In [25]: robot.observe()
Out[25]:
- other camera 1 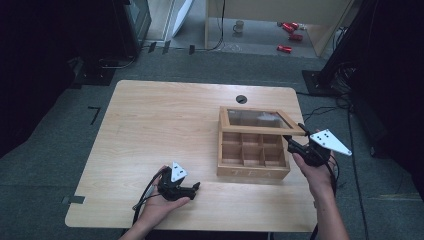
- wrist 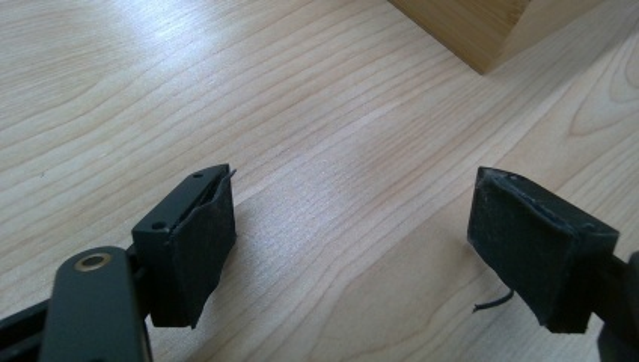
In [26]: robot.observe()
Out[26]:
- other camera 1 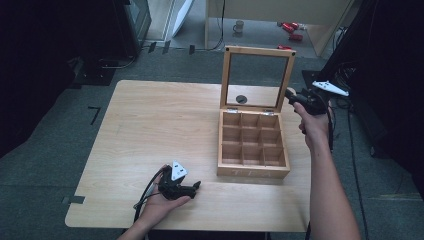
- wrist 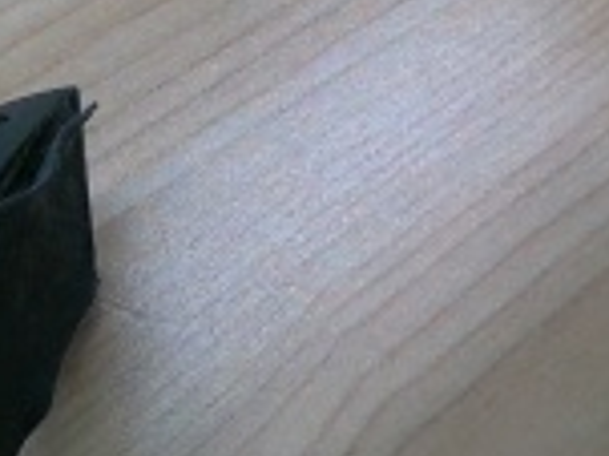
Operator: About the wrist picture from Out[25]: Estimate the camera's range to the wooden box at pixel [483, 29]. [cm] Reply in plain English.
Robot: About 13.0 centimetres.
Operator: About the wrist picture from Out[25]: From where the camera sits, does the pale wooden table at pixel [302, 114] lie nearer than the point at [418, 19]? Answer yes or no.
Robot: Yes.
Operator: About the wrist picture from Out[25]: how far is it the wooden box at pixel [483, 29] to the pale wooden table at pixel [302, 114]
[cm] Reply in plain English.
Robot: About 8.0 centimetres apart.
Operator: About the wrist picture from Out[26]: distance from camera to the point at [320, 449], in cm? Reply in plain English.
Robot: 10.1 centimetres, roughly.
